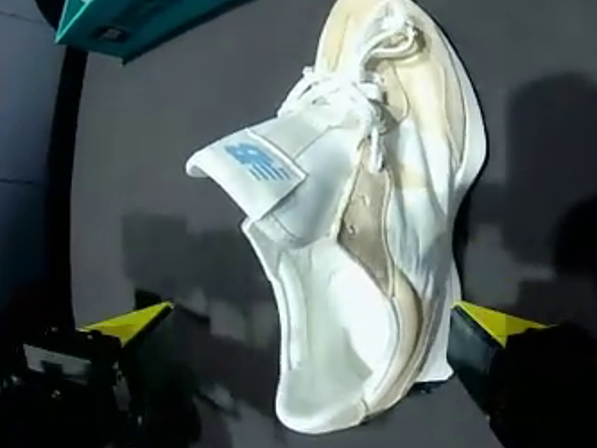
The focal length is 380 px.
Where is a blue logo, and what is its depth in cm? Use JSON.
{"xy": [262, 163], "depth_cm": 14.9}
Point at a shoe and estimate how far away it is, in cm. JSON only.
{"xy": [350, 183], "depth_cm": 17.0}
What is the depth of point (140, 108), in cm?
54.6
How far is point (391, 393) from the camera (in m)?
0.180
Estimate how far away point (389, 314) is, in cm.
17.5
